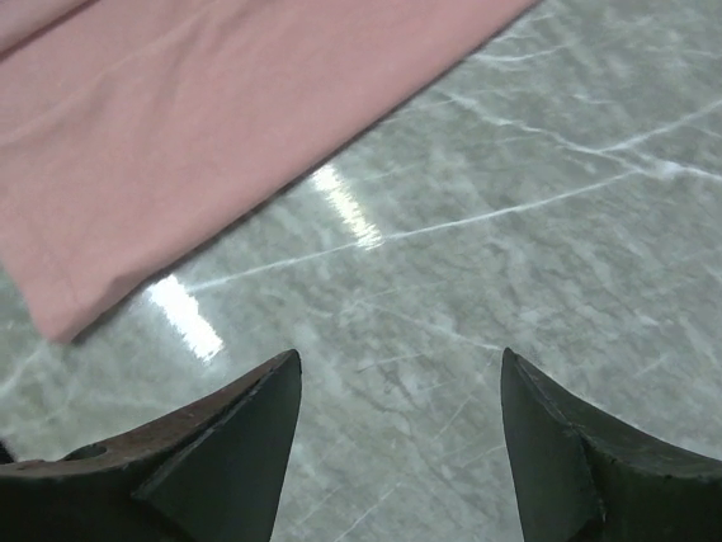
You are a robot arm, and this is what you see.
Which way should the gripper drift, left or right, to steer clear of the pink fabric at (x=156, y=117)?
Answer:
right
To centre the pink fabric at (x=156, y=117) in the photo, should the pink fabric at (x=156, y=117) be slid right or left, as seen from the camera?
Answer:
right
